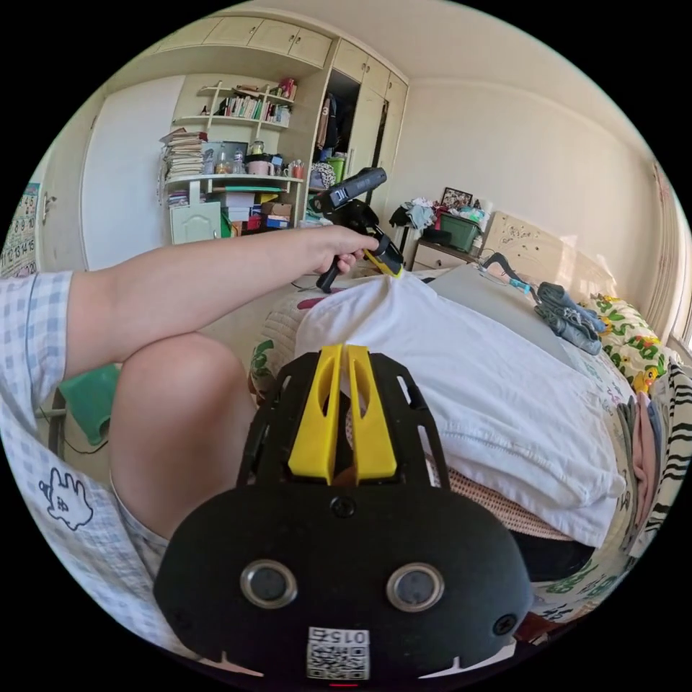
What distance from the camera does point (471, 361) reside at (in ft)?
0.782

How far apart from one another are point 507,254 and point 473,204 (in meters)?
0.750

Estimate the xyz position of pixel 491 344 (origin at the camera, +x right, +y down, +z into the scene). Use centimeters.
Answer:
(24.6, -1.0, 28.6)

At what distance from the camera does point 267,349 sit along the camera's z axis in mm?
397

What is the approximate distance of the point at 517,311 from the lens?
1.946ft

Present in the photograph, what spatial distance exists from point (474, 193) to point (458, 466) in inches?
120.23

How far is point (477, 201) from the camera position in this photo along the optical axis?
1.786 metres

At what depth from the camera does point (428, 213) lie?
6.324ft

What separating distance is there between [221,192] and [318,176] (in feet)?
3.573

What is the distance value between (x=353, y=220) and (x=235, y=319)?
127.4cm

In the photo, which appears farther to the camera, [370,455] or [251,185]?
[251,185]

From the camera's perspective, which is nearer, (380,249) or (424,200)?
(380,249)

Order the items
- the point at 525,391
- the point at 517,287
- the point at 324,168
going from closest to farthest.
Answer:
the point at 525,391 < the point at 517,287 < the point at 324,168

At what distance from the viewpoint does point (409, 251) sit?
2.201 metres

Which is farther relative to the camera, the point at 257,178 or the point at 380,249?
the point at 257,178

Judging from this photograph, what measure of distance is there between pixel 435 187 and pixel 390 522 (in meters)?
3.247

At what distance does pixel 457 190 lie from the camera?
1907 mm

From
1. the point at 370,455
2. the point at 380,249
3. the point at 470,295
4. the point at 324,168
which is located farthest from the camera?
the point at 324,168

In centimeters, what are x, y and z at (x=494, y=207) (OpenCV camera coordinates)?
(185.1, -174.7, 170.6)

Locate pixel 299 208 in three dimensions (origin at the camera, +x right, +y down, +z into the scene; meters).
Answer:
(-0.488, -1.556, 1.904)

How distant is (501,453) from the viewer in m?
0.149

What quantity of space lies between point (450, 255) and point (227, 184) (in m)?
2.380

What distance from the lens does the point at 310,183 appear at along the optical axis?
5.987 ft
